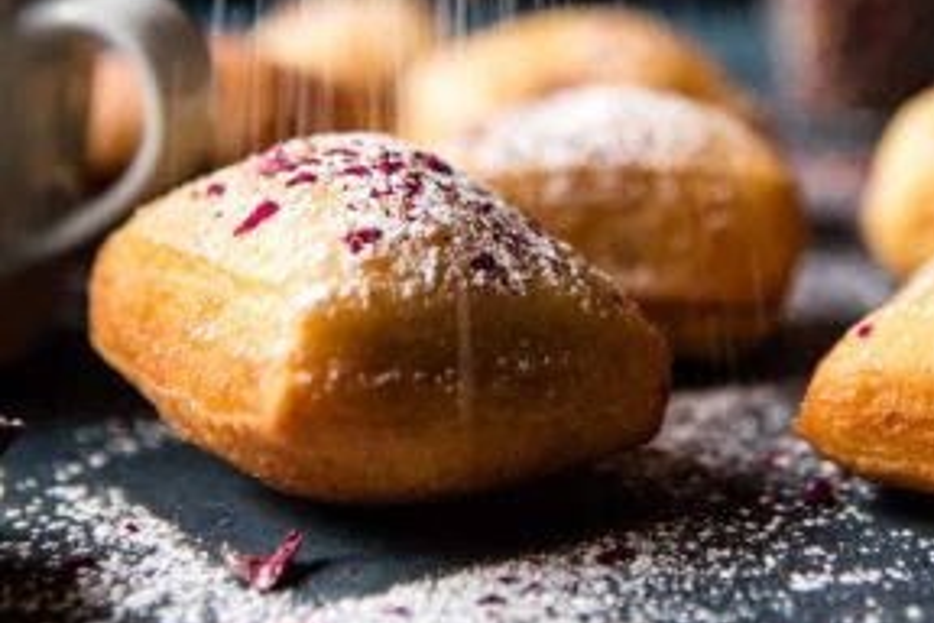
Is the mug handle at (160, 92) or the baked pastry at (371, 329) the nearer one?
the baked pastry

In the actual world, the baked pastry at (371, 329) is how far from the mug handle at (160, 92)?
roughly 9.2 cm

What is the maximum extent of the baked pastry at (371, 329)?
roughly 7.8 cm

